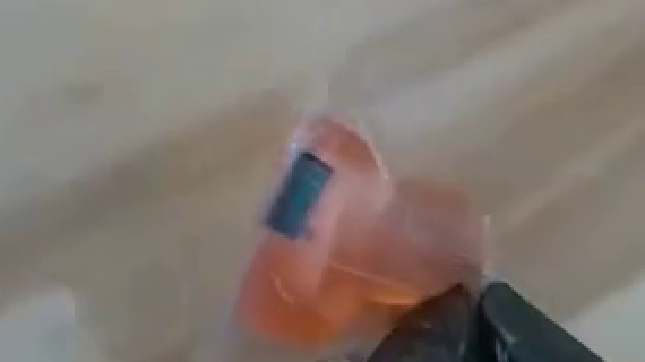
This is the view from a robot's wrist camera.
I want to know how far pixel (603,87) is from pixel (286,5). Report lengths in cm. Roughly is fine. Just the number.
5

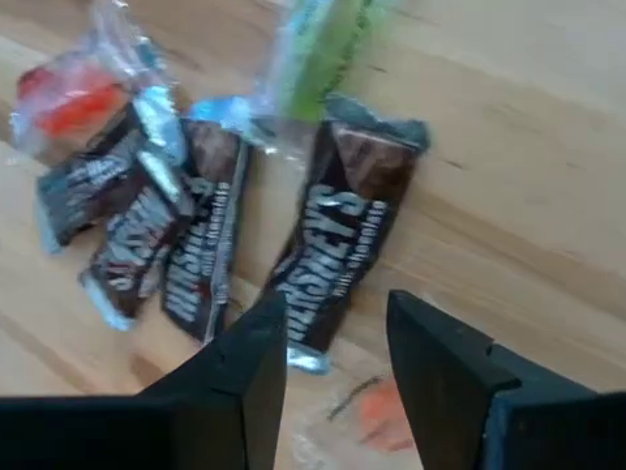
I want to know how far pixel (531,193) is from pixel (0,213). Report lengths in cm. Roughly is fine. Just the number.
23

